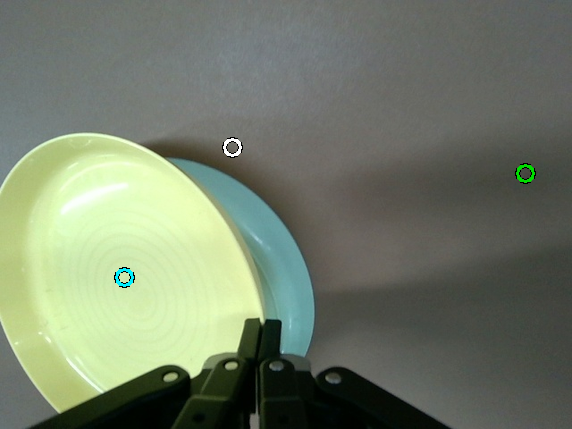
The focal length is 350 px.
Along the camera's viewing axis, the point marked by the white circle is 0.191 m out.
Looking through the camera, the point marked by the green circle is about 0.159 m away.
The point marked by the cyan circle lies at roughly 0.196 m from the camera.
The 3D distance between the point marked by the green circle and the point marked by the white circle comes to 0.146 m.
